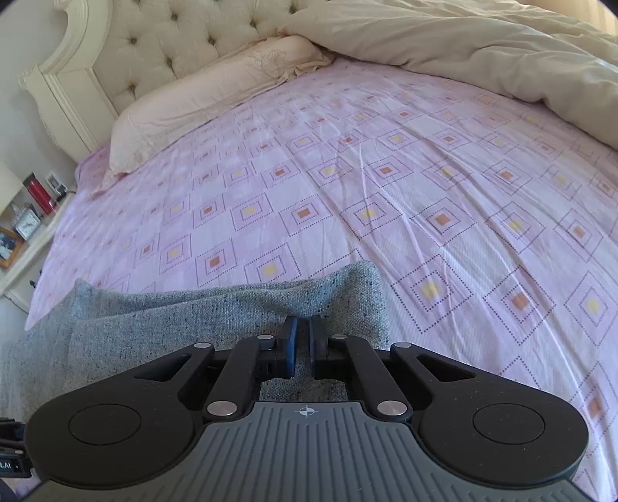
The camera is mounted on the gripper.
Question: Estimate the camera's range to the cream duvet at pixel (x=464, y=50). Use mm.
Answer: roughly 310mm

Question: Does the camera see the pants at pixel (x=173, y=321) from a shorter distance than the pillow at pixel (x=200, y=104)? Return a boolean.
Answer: true

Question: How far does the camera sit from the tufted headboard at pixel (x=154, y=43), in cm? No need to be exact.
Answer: roughly 65cm

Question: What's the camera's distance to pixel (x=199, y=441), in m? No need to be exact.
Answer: roughly 0.04m

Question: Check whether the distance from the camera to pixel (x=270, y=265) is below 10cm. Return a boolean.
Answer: false

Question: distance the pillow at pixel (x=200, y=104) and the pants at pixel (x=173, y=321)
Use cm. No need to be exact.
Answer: roughly 60cm

